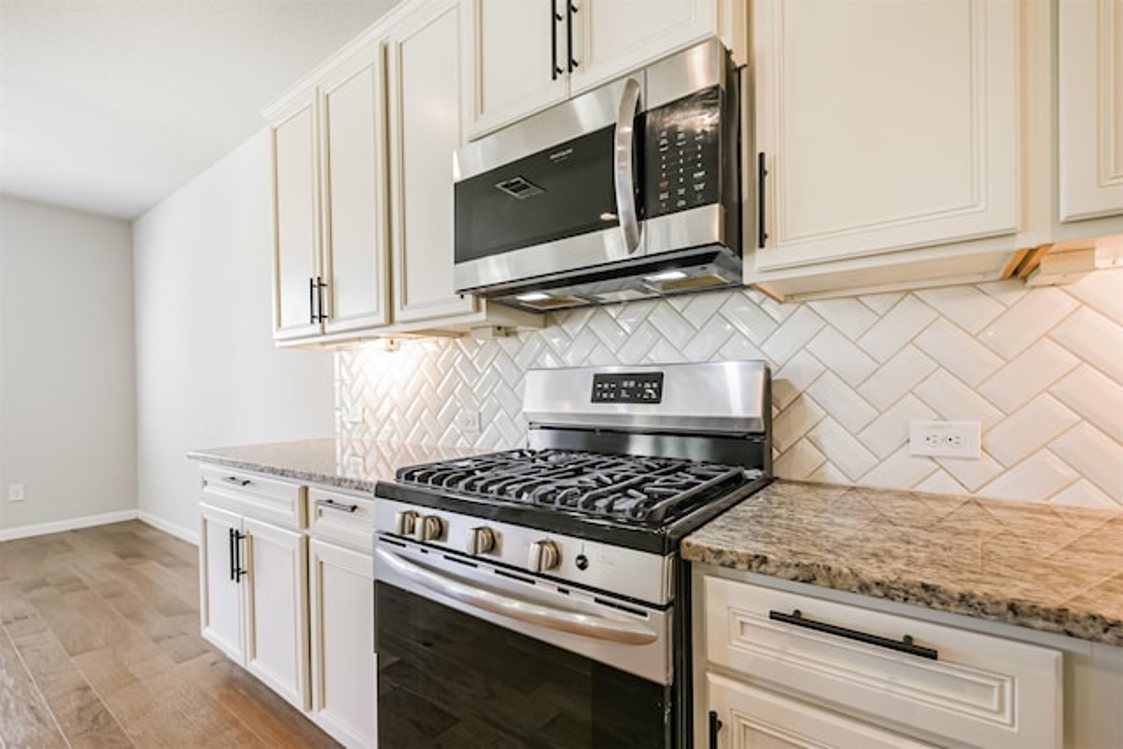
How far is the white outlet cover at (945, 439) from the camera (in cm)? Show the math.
Opposite edges: (908, 439), (982, 440)
True span ≈ 17.0 cm
Span in the image = √((982 − 908)² + (440 − 439)²) = 74 px
Focal length ≈ 550 px
Distance from the camera = focal length × true span / span in the image = 550 × 17.0 / 74 = 126.4 cm
